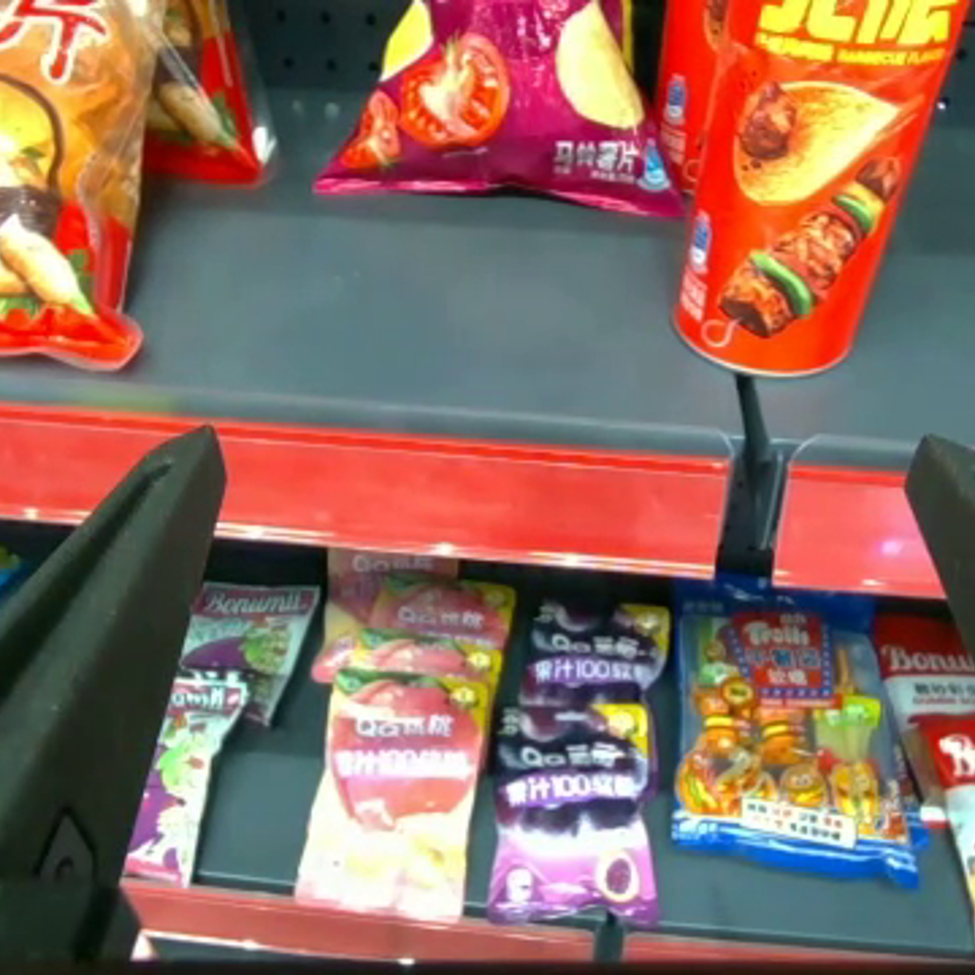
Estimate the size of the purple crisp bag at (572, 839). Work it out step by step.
True span ≈ 14.3 cm
Edge pixels: (572, 710), (572, 914)
Apparent span = 914 - 710 = 204 px
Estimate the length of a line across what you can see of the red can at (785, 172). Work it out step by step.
True span ≈ 6.3 cm
Edge pixels: (703, 157), (900, 195)
Apparent span = √((900 - 703)² + (195 - 157)²) = 201 px
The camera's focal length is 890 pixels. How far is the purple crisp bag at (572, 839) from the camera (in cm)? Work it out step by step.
Depth = focal length × true span / apparent span = 890 × 14.3 / 204 = 62.4 cm
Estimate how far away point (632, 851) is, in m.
0.601
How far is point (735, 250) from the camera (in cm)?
29.7
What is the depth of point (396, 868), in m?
0.595
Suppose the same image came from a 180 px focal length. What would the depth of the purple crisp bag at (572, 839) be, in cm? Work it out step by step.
Depth = focal length × true span / apparent span = 180 × 14.3 / 204 = 12.6 cm
